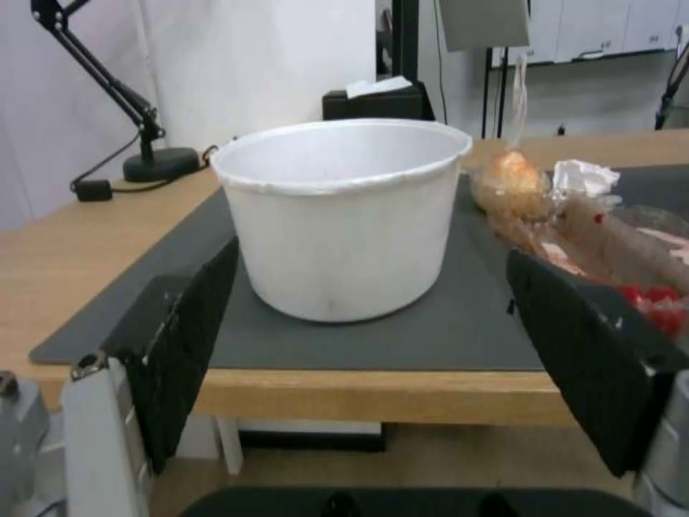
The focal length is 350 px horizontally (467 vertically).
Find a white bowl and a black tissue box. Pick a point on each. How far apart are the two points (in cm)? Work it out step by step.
White bowl: pixel (344, 216), depth ≈ 23.0 cm
Black tissue box: pixel (374, 101), depth ≈ 66.3 cm
Difference across the image ≈ 21.2 cm
Depth difference = 66.3 − 23.0 = 43.3 cm
Total distance = √(difference across the image² + depth difference²) = √(21.2² + 43.3²) = 48.2 cm
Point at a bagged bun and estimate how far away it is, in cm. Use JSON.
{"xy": [512, 182], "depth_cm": 40.3}
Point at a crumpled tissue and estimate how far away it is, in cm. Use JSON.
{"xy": [583, 177], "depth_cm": 42.1}
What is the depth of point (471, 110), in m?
2.764
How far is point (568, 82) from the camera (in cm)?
266.1
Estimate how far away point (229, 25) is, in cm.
81.2
